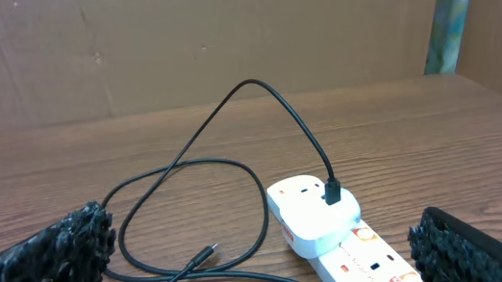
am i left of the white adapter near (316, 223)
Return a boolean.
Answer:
True
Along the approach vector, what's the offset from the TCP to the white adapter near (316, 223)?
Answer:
5.0 inches
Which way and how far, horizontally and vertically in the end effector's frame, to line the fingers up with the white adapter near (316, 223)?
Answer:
Right 1.6 inches, down 5.0 inches
